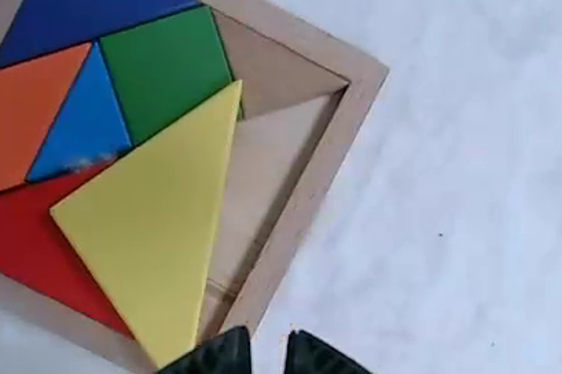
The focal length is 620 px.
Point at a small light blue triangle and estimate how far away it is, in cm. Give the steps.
Position in the image: (90, 127)
Edges: (62, 109), (131, 143)
Span in the image = sqrt((131 - 62)^2 + (143 - 109)^2) = 77 px
Real span ≈ 2.3 cm
Depth = focal length * real span / span in the image = 620 * 2.3 / 77 = 18.5 cm
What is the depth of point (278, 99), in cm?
19.8
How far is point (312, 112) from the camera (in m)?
0.199
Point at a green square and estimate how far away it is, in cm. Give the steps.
Position in the image: (165, 65)
Edges: (115, 92), (224, 55)
Span in the image = sqrt((224 - 115)^2 + (92 - 55)^2) = 115 px
Real span ≈ 3.5 cm
Depth = focal length * real span / span in the image = 620 * 3.5 / 115 = 18.9 cm
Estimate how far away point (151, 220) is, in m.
0.192
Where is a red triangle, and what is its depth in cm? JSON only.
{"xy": [14, 237], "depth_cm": 19.0}
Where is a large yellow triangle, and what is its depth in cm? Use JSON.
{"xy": [158, 223], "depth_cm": 19.2}
